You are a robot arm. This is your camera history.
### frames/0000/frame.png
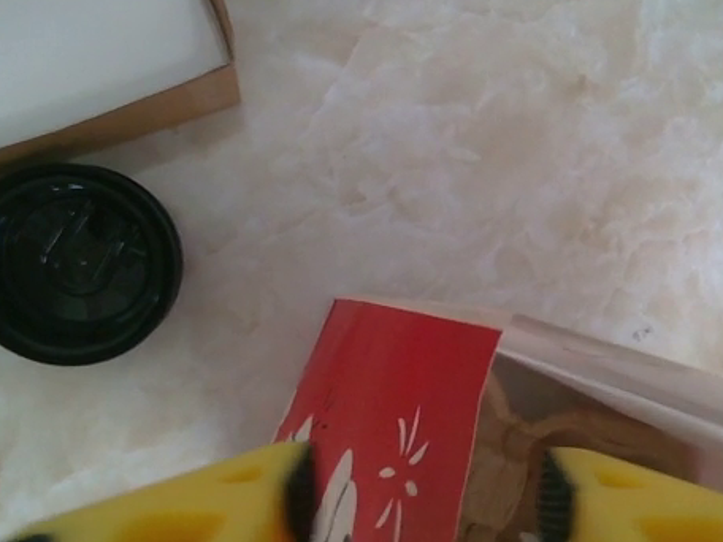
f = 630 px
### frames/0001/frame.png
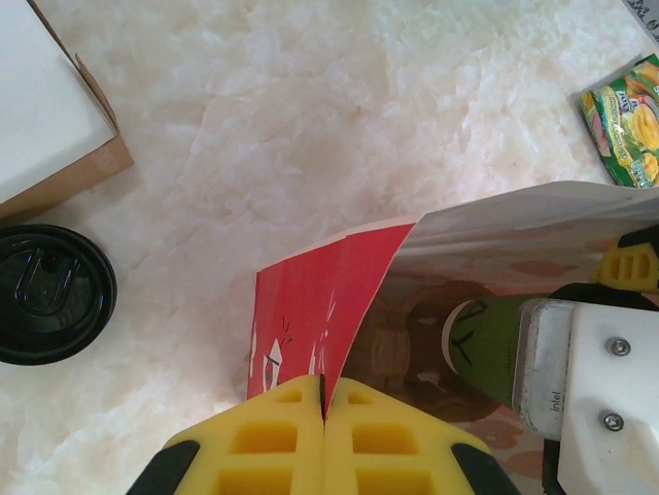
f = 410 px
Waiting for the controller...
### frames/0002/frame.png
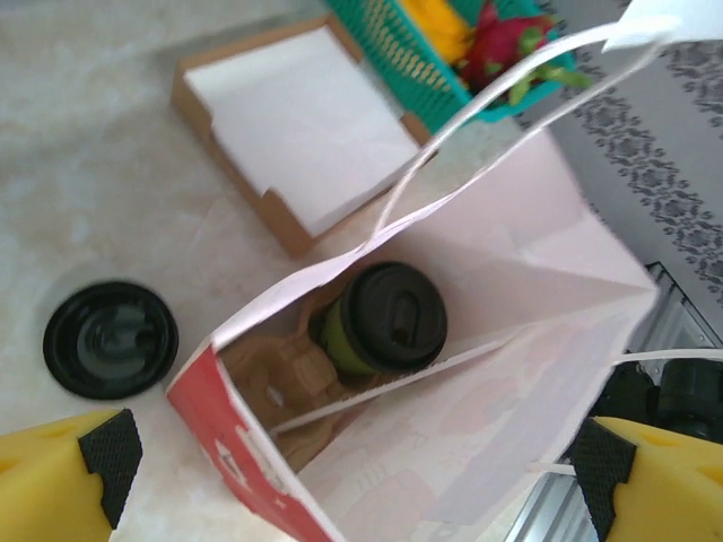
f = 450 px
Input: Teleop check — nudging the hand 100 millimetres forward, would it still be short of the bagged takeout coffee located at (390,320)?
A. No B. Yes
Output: B
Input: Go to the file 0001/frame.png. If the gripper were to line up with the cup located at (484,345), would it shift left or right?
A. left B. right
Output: B
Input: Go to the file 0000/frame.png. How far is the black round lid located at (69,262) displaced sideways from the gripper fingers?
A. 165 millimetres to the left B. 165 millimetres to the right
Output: A
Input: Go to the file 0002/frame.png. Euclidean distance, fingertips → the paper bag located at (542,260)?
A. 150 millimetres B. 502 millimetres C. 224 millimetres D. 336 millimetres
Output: C
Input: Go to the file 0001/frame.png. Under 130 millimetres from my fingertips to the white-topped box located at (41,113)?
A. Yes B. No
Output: B
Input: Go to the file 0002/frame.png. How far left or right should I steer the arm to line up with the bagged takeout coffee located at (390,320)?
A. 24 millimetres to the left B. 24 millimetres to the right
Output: B
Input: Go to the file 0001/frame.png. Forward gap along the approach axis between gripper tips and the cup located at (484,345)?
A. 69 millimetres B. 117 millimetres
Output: B
